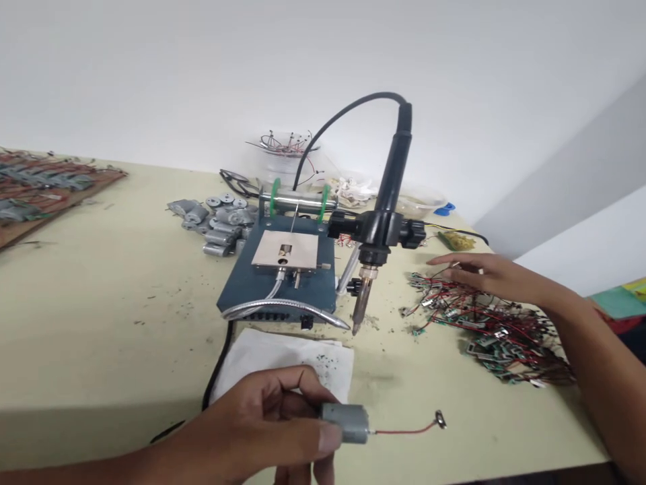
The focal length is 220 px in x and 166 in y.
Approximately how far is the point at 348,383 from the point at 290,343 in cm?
7.6

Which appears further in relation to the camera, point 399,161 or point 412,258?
point 412,258

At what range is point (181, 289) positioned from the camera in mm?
288

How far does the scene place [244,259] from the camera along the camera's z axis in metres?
0.253

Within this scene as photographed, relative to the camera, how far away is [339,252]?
1.237 feet

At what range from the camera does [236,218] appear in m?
0.333

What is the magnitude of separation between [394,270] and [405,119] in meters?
0.285

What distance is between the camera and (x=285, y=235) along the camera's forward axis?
0.845 ft

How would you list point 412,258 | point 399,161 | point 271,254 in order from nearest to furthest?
point 399,161 → point 271,254 → point 412,258

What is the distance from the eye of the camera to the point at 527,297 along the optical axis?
249 mm

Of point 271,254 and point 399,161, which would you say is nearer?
point 399,161

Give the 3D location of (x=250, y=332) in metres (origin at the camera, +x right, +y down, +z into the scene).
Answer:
(-0.080, 0.133, 0.251)

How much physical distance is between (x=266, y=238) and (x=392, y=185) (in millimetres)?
159

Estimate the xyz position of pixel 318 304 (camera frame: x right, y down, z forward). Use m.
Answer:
(-0.004, 0.084, 0.226)

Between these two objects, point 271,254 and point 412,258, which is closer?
point 271,254

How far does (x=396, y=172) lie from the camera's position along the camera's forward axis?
14.8 centimetres

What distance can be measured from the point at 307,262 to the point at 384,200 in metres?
0.121

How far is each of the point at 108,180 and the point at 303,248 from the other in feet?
1.514

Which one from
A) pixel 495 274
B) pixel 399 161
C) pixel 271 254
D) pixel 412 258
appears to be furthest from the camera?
pixel 412 258

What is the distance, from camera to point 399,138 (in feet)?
0.476

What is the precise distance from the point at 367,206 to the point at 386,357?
38.0 cm

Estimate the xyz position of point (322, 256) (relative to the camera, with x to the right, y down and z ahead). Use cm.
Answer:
(-0.1, 2.0, 24.9)

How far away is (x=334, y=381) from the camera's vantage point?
22.0 centimetres
